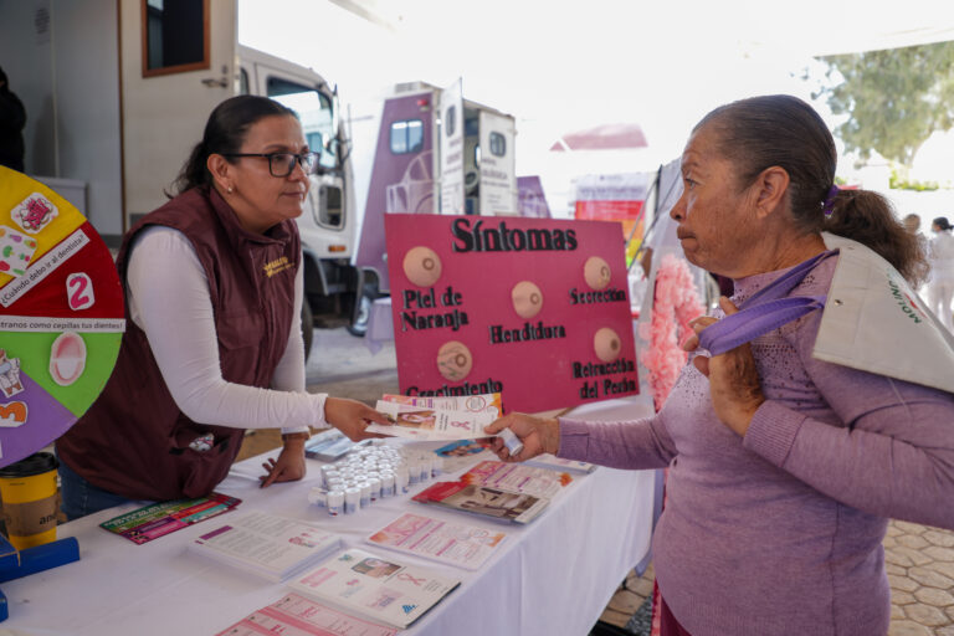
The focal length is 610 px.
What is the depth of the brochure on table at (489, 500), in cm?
140.8
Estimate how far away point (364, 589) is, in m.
1.035
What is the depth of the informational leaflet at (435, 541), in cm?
122.4
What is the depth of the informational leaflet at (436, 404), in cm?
139.6
